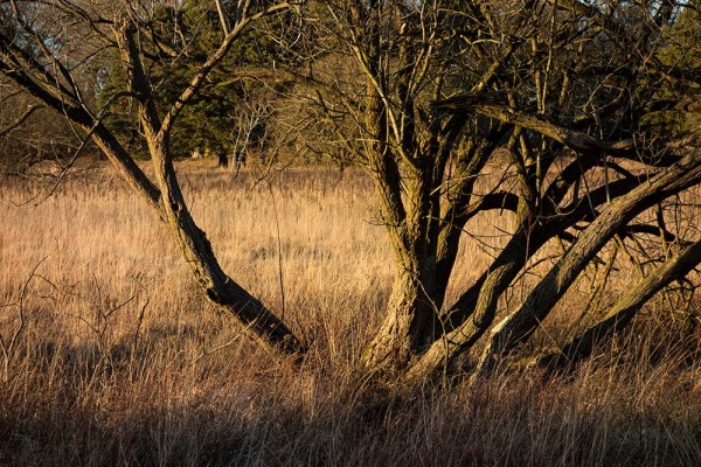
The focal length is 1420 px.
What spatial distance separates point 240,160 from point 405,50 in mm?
1202

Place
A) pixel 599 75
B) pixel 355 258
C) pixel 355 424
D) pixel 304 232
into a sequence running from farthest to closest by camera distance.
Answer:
pixel 304 232 > pixel 355 258 > pixel 599 75 > pixel 355 424

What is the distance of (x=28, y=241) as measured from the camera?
18344 millimetres

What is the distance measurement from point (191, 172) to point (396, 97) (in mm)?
39671

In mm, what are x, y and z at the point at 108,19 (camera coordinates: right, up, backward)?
(-1473, 1302, -8609)

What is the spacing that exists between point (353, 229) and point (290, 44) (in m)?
13.0

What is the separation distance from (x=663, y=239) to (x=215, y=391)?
358cm

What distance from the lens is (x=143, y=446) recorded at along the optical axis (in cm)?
647

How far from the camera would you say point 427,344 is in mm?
8609

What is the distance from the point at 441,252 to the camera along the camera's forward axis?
8.86 m

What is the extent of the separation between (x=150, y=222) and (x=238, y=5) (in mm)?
14514

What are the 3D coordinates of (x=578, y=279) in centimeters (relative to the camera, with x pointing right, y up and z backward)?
(181, -37, -1126)

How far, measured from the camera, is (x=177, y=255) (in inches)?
695

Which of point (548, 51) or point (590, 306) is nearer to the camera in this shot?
point (548, 51)

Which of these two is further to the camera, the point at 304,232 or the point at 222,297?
the point at 304,232

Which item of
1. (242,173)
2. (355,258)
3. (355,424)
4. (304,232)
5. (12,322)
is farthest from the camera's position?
(242,173)

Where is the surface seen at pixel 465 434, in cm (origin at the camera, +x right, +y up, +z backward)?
(55, -96, -674)

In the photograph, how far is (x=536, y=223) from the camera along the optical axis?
28.2ft

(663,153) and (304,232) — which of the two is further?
(304,232)

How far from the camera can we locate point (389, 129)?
793 centimetres

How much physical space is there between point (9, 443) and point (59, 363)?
2493mm

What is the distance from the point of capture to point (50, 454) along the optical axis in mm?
6293

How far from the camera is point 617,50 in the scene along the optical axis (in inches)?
347
